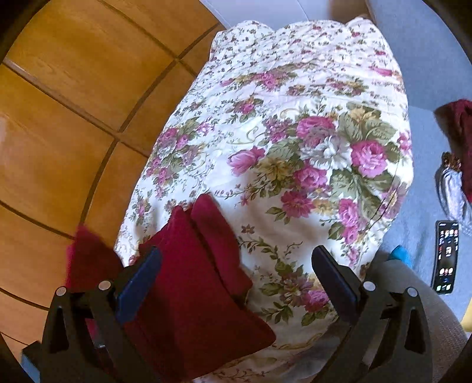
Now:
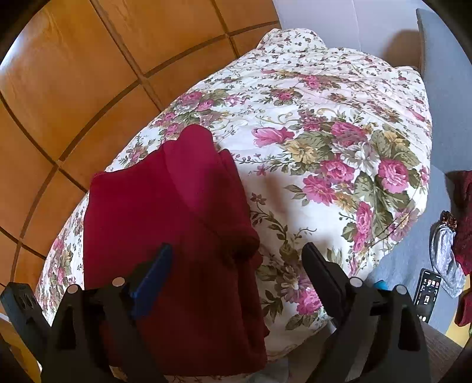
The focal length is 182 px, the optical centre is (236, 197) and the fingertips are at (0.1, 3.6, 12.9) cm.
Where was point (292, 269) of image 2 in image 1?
[290, 281]
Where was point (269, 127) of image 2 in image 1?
[241, 150]
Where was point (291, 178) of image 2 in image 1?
[270, 200]
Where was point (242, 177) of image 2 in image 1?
[230, 212]
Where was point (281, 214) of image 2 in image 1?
[269, 237]
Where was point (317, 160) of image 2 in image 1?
[290, 172]
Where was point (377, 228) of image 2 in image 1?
[368, 212]
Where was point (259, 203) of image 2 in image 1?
[249, 233]
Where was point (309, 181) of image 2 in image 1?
[286, 198]
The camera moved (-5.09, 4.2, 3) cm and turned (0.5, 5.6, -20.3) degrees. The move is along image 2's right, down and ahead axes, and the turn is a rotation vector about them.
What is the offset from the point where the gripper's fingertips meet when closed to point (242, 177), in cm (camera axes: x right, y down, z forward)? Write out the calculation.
Same point in image 1: (230, 212)
Lens distortion: small
With the camera's turn undone = (230, 212) rotated by (-0.5, -5.6, 20.3) degrees = (207, 208)
Parallax in x = 207 - 242 = -35 px
Pixels from centre = 207 - 236 = -29 px
Depth = (focal length * move right - pixels from centre * move ahead) / parallax = (182 * (-5.09) - (-29) * 3) / (-35) = (-926.38 - (-87)) / (-35) = -839.38 / (-35) = 24.0 cm
Right of the camera = (x - centre x) * depth / focal length = (242 - 236) * 24.0 / 182 = 0.8 cm
Down from the camera = (y - centre y) * depth / focal length = (177 - 197) * 24.0 / 182 = -2.6 cm
From the fingertips = (right, down, depth) - fingertips = (0.8, -2.6, 24.0) - (0.1, 3.6, 12.9) = (0.7, -6.2, 11.1) cm
Would the fingertips close on that exact spot? no
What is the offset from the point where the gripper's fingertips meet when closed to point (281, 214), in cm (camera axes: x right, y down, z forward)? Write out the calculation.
Same point in image 1: (269, 237)
Lens distortion: small
With the camera's turn undone = (269, 237) rotated by (-0.5, -5.6, 20.3) degrees = (235, 244)
Parallax in x = 235 - 281 = -46 px
Pixels from centre = 235 - 236 = -1 px
Depth = (focal length * move right - pixels from centre * move ahead) / parallax = (182 * (-5.09) - (-1) * 3) / (-46) = (-926.38 - (-3)) / (-46) = -923.38 / (-46) = 20.1 cm
Right of the camera ≈ 5.1 cm
Down from the camera ≈ 2.0 cm
From the fingertips = (right, down, depth) - fingertips = (5.1, 2.0, 20.1) - (0.1, 3.6, 12.9) = (5.0, -1.6, 7.2) cm
Would the fingertips close on that exact spot? no
